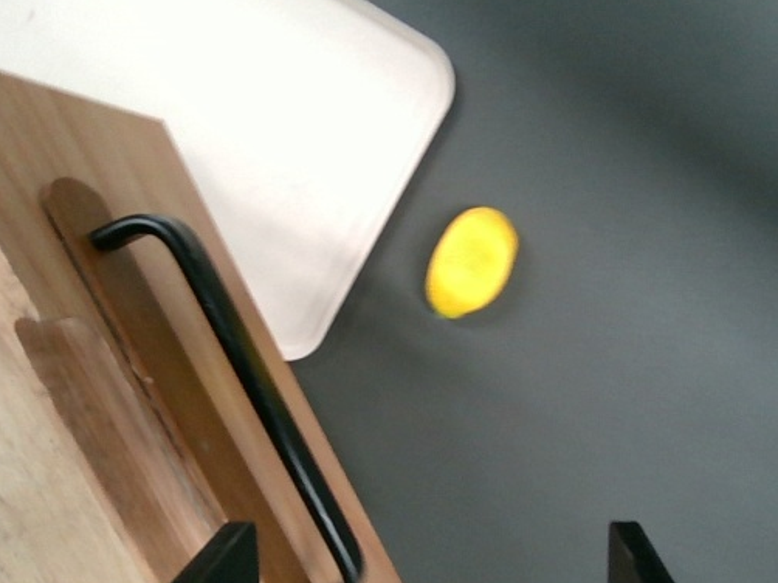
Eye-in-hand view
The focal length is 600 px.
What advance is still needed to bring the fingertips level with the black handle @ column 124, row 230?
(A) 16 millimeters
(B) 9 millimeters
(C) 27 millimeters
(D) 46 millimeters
(D)
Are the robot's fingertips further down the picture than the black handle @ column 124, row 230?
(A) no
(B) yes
(B)
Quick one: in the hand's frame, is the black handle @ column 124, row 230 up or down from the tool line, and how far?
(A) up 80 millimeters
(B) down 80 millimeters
(A)
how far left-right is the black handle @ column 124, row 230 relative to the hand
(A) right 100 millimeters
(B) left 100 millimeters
(B)
